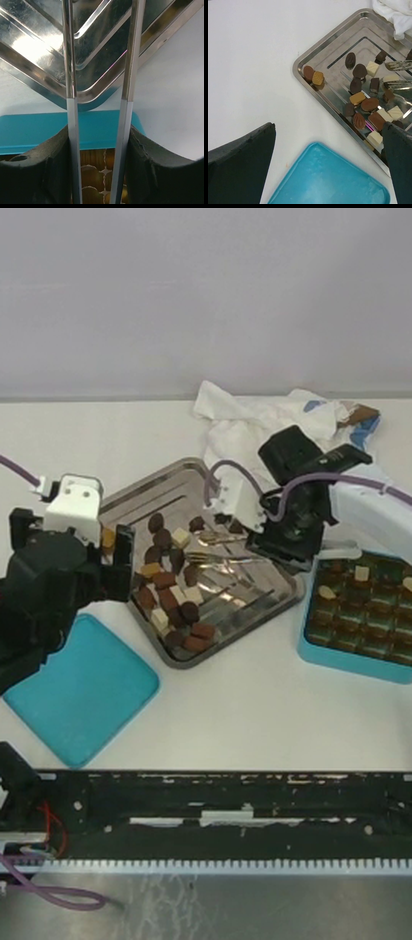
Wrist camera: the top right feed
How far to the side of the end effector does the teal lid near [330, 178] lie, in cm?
0.2 right

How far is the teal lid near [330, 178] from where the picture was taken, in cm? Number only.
35.3

